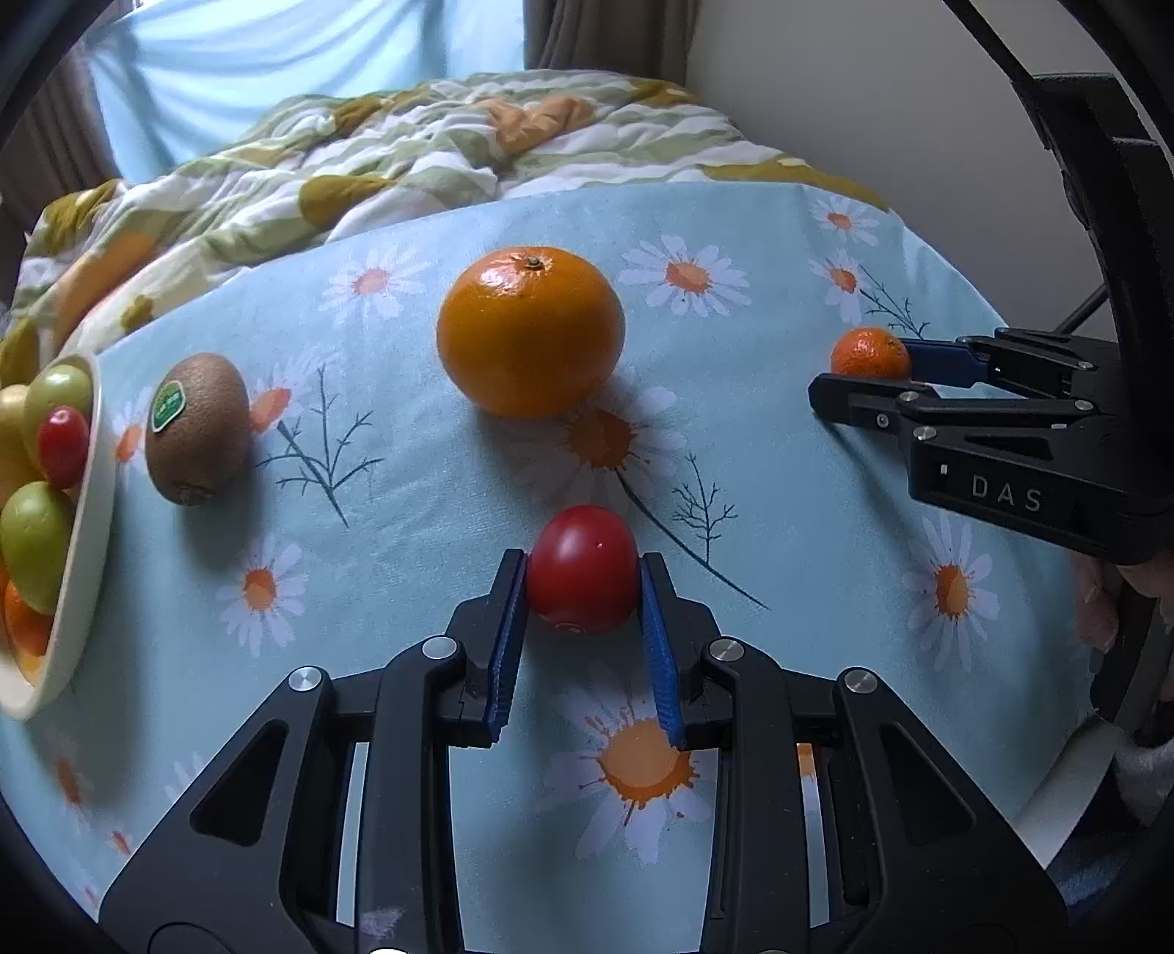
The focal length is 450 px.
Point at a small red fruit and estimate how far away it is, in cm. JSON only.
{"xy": [585, 571], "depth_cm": 10.6}
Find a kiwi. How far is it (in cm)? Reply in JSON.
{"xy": [197, 415], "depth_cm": 11.0}
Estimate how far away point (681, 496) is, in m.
0.143
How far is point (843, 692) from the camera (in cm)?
6.4
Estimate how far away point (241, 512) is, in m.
0.128
